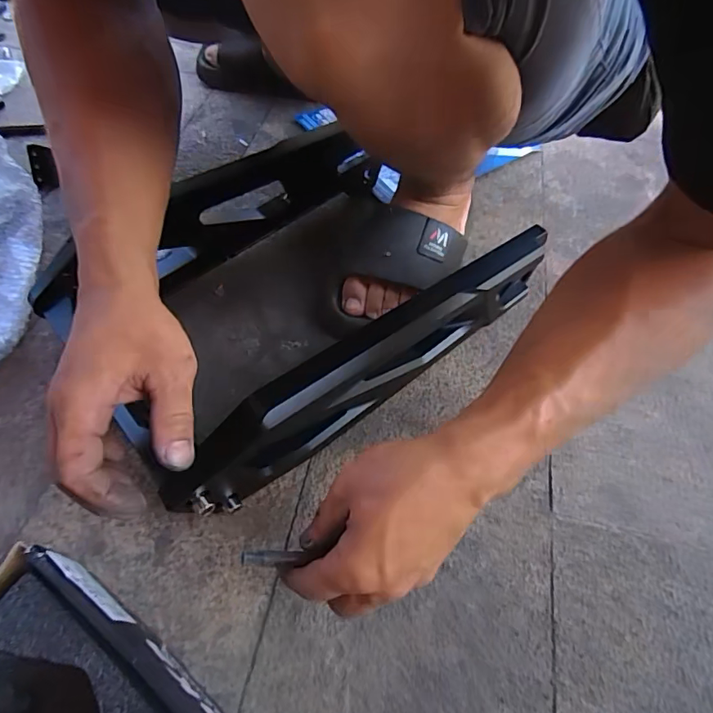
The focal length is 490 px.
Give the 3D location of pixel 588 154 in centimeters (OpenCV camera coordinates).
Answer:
(32.4, -28.3, 68.3)

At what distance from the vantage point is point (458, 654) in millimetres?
340

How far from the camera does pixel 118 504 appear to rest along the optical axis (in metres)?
0.271

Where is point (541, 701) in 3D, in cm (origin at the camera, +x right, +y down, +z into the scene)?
(12.4, 23.0, 32.5)

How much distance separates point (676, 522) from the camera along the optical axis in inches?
15.65

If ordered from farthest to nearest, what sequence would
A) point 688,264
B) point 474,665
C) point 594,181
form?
point 594,181 > point 474,665 > point 688,264

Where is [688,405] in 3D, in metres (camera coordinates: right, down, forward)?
(0.315, 0.046, 0.464)

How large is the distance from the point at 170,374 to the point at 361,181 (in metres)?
0.404

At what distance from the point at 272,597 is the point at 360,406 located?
0.519 feet

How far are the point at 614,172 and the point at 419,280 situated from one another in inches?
15.43

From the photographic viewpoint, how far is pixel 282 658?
13.11 inches

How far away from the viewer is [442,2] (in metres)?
0.194

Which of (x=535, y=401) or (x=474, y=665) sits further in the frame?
(x=474, y=665)

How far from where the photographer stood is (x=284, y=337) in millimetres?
483

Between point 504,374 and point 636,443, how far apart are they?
9.57 inches

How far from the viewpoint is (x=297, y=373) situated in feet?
1.115

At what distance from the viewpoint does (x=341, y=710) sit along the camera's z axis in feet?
1.043

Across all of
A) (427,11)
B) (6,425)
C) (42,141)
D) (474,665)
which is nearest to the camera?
(427,11)

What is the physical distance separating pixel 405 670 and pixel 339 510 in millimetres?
148

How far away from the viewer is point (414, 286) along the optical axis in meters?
0.477

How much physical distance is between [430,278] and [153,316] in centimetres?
27.9

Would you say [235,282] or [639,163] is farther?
[639,163]

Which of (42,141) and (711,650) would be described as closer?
(711,650)
